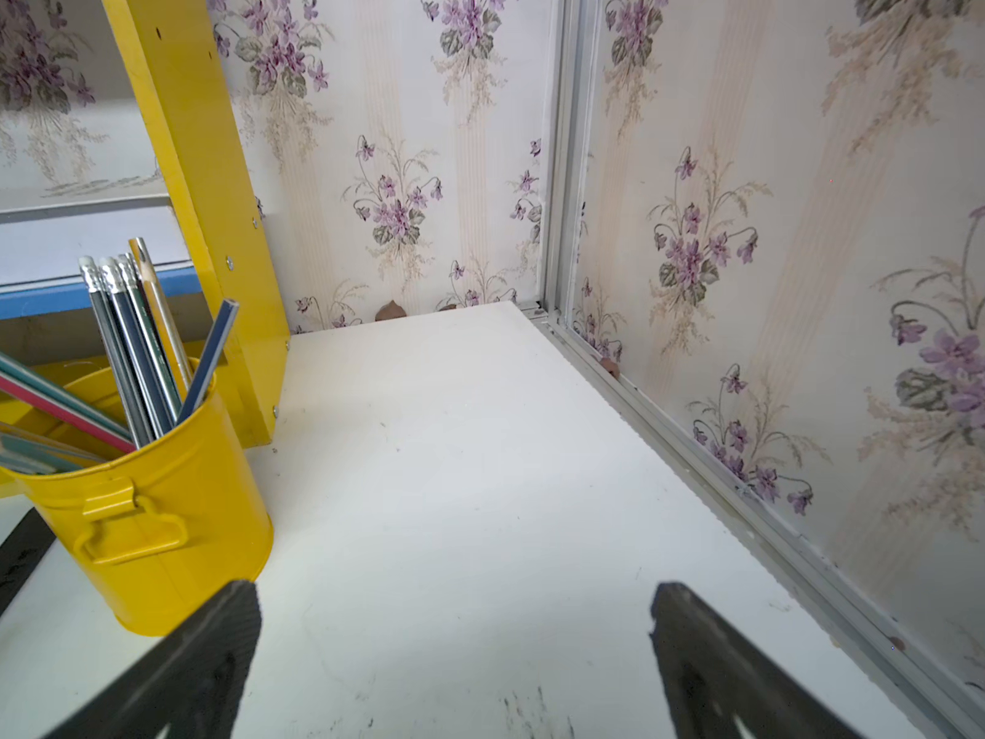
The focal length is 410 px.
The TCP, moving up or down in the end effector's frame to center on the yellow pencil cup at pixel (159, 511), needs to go 5.4 centimeters down.
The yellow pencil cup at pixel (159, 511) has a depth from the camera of 19.2 centimeters.
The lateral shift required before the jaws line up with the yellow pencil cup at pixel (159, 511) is 13.4 centimeters left.
